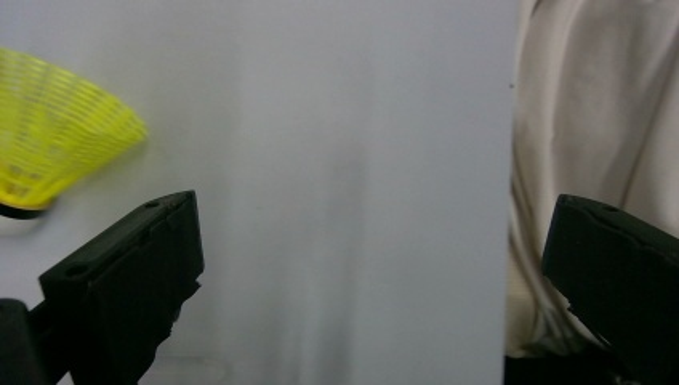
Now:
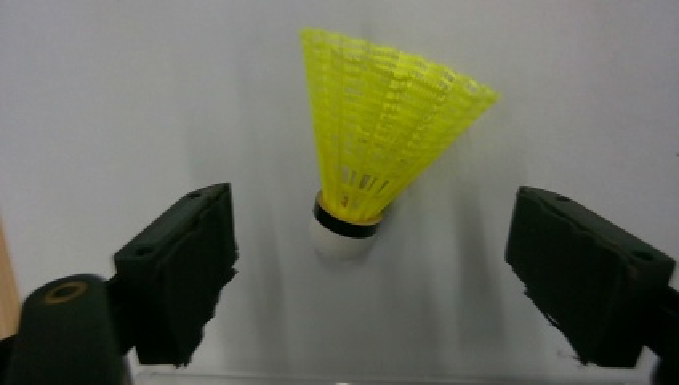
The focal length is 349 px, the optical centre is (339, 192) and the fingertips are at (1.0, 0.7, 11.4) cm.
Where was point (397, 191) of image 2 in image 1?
[63, 188]
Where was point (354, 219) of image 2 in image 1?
[17, 204]
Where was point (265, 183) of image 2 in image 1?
out of view
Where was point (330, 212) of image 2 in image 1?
out of view
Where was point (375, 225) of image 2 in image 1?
[39, 211]
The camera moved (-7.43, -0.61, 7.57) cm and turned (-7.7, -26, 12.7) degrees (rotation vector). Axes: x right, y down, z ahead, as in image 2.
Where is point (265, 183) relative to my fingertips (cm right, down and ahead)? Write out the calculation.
Match in image 1: out of view, so can't triangulate
Estimated depth ≈ 16.3 cm
Right of the camera = (x - centre x) * depth / focal length = (265 - 339) * 16.3 / 349 = -3.5 cm
Down from the camera = (y - centre y) * depth / focal length = (183 - 192) * 16.3 / 349 = -0.4 cm
Offset = (right, down, depth) - fingertips = (-3.5, -0.4, 16.3) - (1.0, 0.7, 11.4) = (-4.5, -1.1, 4.9) cm
Is that point where the fingertips would close? no
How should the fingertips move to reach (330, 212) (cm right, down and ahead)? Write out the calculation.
Match in image 1: out of view, so can't triangulate
Estimated depth ≈ 12.7 cm
Right of the camera = (x - centre x) * depth / focal length = (330 - 339) * 12.7 / 349 = -0.3 cm
Down from the camera = (y - centre y) * depth / focal length = (212 - 192) * 12.7 / 349 = 0.7 cm
Offset = (right, down, depth) - fingertips = (-0.3, 0.7, 12.7) - (1.0, 0.7, 11.4) = (-1.3, 0.0, 1.3) cm
Is that point where the fingertips would close? maybe
